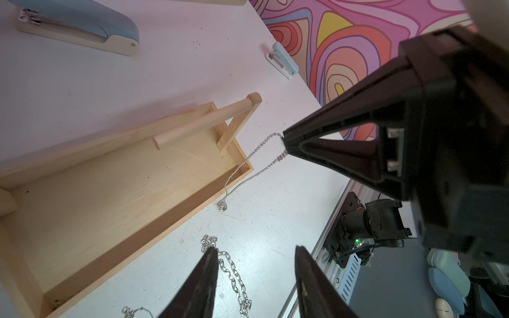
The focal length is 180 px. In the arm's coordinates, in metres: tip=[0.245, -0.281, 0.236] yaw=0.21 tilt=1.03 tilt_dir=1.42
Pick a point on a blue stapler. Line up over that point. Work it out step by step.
Blue stapler: at (82, 22)
Going straight down, the gripper lands at: (180, 253)
Offset right in the image ≈ -0.204 m
Offset up in the image ≈ 0.296 m
Image right, in the arm's axes = (cos(yaw), sin(yaw)) = (cos(0.21), sin(0.21)) = (0.978, 0.208)
Image up, in the arm's axes = (-sin(yaw), cos(yaw)) = (-0.208, 0.978)
Move = offset right * image right + offset up * image up = -0.204 * (0.978, 0.208) + 0.296 * (-0.208, 0.978) = (-0.261, 0.247) m
Target = tip + move = (0.245, -0.281) + (-0.261, 0.247) = (-0.016, -0.034) m
Distance to move = sqrt((-0.261)^2 + 0.247^2) = 0.359 m
Lined up already (within 0.02 m)? 0.359 >= 0.02, so no
